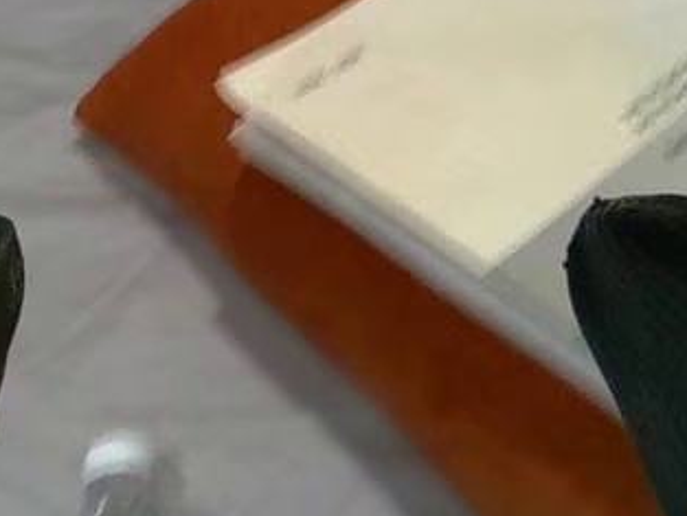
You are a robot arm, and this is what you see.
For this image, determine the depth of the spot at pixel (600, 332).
The z-distance from the camera to the spot at pixel (600, 332) is 10.1 cm.
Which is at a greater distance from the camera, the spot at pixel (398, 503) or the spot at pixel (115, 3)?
Between the spot at pixel (398, 503) and the spot at pixel (115, 3), the greater distance from the camera belongs to the spot at pixel (115, 3).
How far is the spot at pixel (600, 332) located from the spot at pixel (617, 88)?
In the real scene, the spot at pixel (600, 332) and the spot at pixel (617, 88) are separated by 26.4 cm, point to point.
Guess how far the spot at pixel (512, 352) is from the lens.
The z-distance from the camera to the spot at pixel (512, 352) is 31.5 cm.
